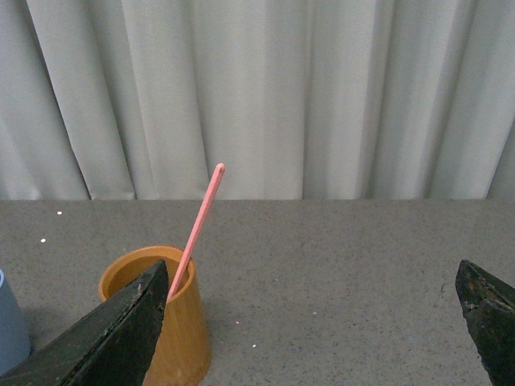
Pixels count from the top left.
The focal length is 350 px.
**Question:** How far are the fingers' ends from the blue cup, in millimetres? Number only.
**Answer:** 404

